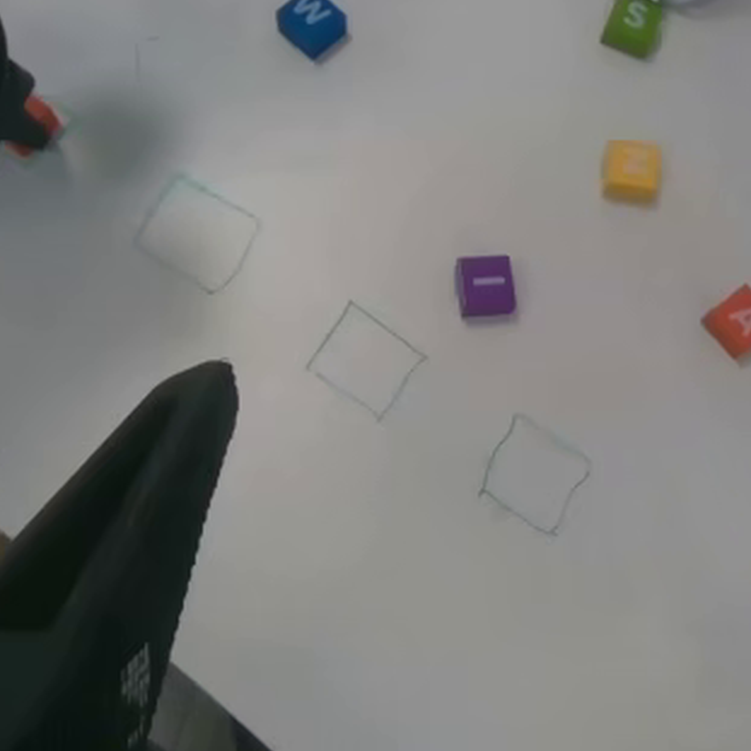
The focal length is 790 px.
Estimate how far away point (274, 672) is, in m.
0.389
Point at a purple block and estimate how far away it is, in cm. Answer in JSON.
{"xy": [486, 288], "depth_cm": 42.9}
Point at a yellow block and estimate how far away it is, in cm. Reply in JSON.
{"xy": [631, 158], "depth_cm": 45.7}
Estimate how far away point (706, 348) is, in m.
0.455
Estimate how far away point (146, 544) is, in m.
0.090
